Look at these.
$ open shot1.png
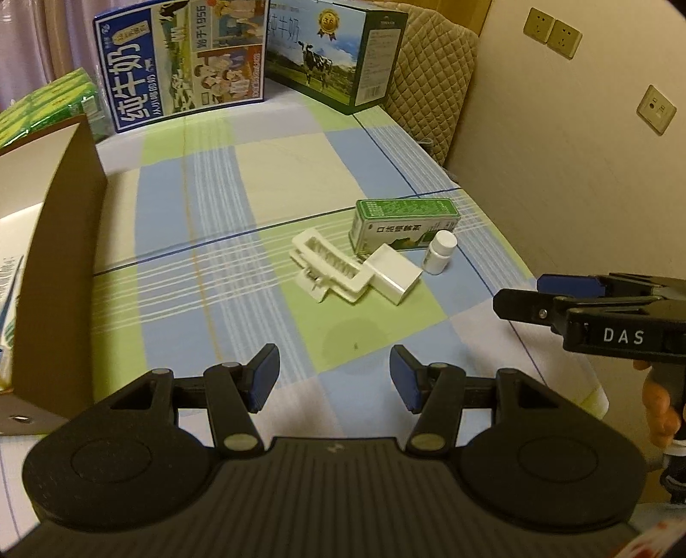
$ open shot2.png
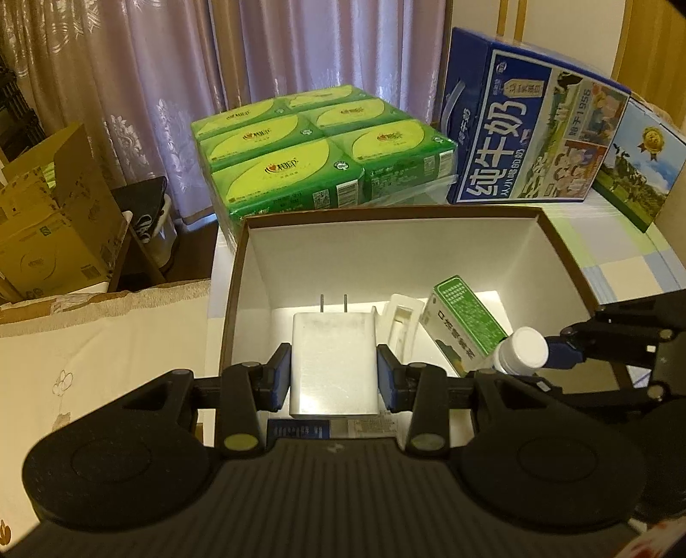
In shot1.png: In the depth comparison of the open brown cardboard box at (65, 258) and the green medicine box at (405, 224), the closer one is the open brown cardboard box.
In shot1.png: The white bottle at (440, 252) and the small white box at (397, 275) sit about 0.05 metres from each other.
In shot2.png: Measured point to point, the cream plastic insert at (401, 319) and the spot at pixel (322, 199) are 0.13 metres apart.
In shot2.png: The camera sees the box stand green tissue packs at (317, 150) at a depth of 0.31 metres.
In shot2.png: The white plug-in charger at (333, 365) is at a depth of 0.13 metres.
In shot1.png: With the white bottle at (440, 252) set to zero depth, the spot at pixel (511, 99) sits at 0.40 metres.
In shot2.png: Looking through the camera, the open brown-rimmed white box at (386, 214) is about 0.23 metres away.
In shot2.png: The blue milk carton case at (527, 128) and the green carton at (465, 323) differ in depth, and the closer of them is the green carton.
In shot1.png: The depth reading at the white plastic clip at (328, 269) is 0.30 metres.
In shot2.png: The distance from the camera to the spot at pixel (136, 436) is 0.05 metres.
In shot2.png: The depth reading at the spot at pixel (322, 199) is 0.29 metres.
